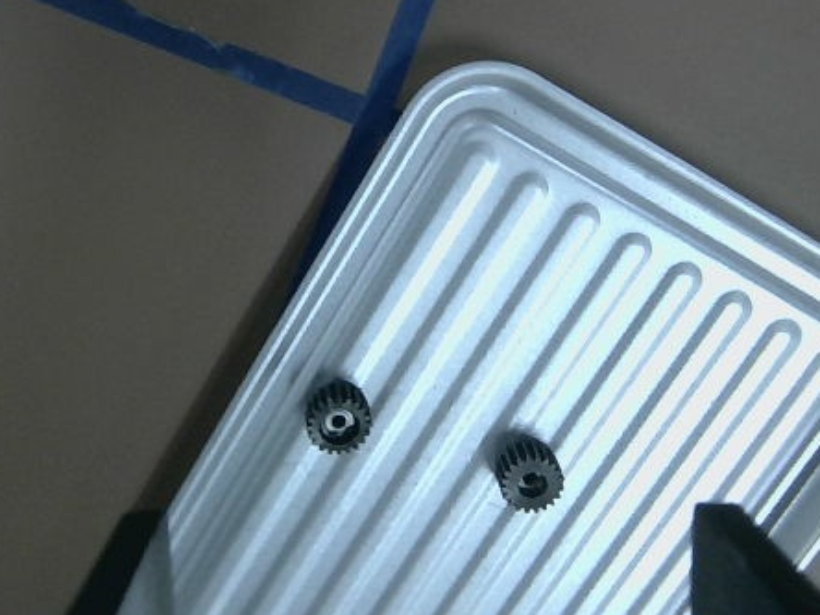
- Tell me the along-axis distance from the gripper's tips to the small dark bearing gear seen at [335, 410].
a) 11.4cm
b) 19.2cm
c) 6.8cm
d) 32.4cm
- a)
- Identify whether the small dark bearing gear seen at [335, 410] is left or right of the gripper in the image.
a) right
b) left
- b)
